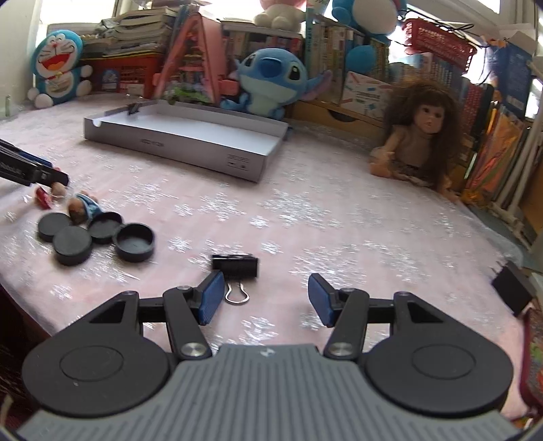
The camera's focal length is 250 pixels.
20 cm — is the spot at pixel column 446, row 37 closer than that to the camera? No
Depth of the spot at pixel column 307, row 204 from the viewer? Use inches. 11.3
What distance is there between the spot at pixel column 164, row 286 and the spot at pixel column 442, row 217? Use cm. 41.4
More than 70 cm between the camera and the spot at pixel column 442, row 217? No
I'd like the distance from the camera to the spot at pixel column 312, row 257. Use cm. 21.1
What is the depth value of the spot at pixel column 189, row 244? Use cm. 19.4
